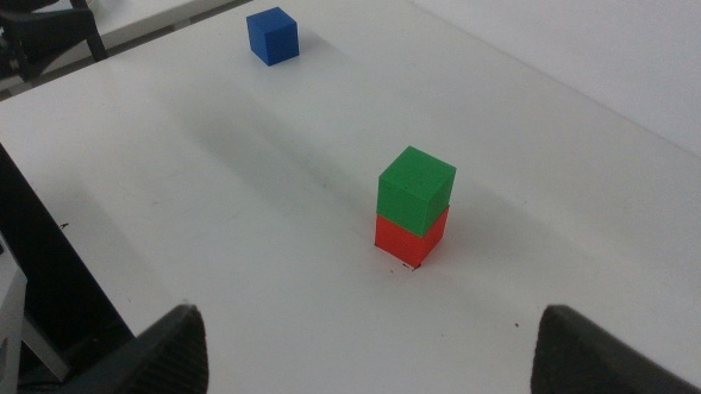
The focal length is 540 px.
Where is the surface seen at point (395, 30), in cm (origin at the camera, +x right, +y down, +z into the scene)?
(6.7, -24.8, 80.9)

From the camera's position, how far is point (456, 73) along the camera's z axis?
74.3 cm

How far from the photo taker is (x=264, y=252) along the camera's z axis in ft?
1.739

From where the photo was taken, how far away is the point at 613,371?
8.8 cm

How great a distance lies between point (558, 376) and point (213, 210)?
1.625ft

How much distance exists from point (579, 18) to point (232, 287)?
0.508 metres

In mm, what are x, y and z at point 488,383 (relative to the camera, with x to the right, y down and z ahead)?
(114, 155, 448)

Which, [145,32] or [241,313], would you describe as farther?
[145,32]

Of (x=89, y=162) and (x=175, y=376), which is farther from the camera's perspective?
(x=89, y=162)

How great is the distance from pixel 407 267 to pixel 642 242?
244 millimetres

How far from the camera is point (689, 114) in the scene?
0.611m

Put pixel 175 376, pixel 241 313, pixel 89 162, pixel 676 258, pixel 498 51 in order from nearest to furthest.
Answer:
pixel 175 376 < pixel 241 313 < pixel 676 258 < pixel 89 162 < pixel 498 51

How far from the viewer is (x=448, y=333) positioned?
47.7 cm

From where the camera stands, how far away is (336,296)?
49.8 cm

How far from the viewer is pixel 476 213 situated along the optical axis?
1.883ft

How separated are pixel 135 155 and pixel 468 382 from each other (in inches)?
17.15

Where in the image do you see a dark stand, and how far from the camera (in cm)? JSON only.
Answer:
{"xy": [32, 32], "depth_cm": 39.3}

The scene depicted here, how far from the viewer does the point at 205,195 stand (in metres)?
0.579
